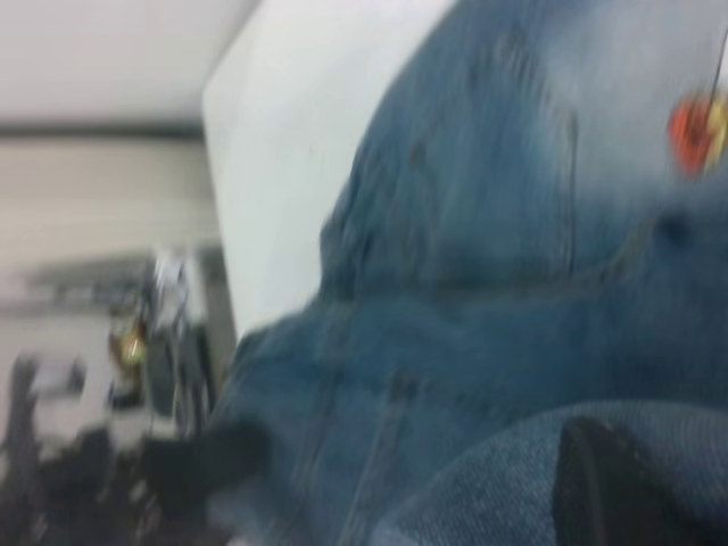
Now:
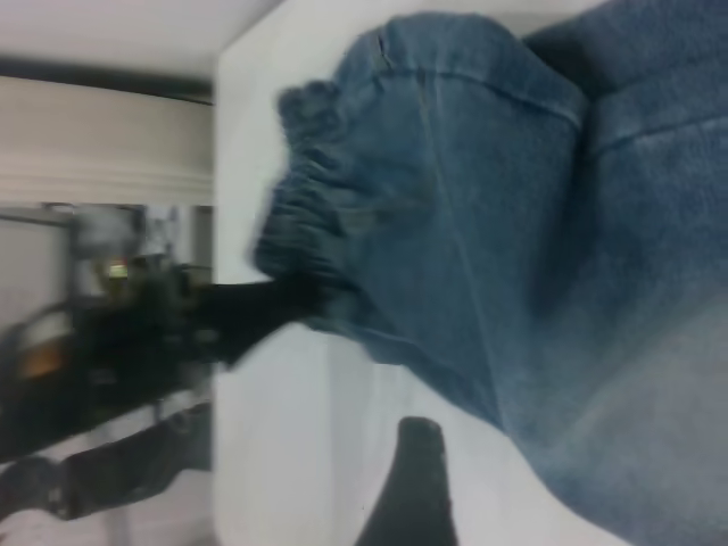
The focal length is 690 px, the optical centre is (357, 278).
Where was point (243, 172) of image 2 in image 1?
[245, 194]
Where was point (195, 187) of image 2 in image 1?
[202, 225]
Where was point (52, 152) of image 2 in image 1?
[70, 209]
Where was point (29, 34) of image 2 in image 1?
[37, 104]
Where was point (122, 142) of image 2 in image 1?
[131, 193]
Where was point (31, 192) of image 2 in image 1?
[55, 249]
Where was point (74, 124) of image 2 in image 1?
[86, 182]
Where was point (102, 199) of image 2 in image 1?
[120, 248]
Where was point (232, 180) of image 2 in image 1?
[236, 206]
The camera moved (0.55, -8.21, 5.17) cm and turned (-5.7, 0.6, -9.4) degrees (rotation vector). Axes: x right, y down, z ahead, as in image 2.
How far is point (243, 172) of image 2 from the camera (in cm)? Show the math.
Match in image 1: (245, 194)
Lens distortion: small
Corrected for the turn = (245, 194) rotated by (5.7, -0.6, 9.4) degrees = (257, 105)
Parallax in y = 105 - 172 = -67 px
Pixels from centre = 105 - 278 = -173 px
Depth = (focal length * move down - pixels from centre * move ahead) / parallax = (690 * (-8.21) - (-173) * 5.17) / (-67) = (-5664.9 - (-894.41)) / (-67) = -4770.49 / (-67) = 71.2 cm
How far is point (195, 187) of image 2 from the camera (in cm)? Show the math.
Match in image 1: (202, 225)
Lens distortion: small
Corrected for the turn = (202, 225) rotated by (5.7, -0.6, 9.4) degrees = (209, 129)
Parallax in y = 129 - 187 = -58 px
Pixels from centre = 129 - 278 = -149 px
Depth = (focal length * move down - pixels from centre * move ahead) / parallax = (690 * (-8.21) - (-149) * 5.17) / (-58) = (-5664.9 - (-770.33)) / (-58) = -4894.57 / (-58) = 84.4 cm
